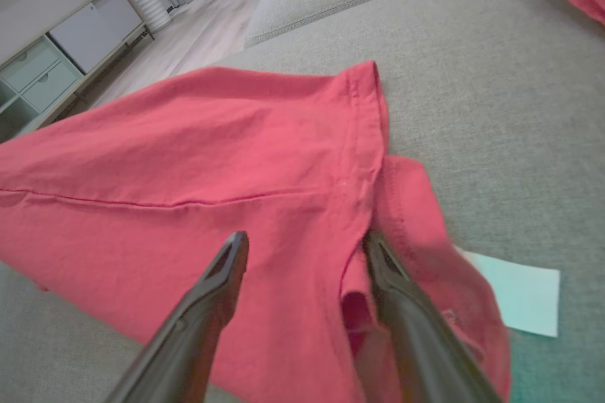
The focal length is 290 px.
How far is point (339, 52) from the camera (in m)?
0.245
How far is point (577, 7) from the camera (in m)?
0.173
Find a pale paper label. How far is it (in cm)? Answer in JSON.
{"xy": [521, 293], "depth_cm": 10.6}
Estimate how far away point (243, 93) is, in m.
0.202
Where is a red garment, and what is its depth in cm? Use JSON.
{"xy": [190, 159], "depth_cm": 17.5}
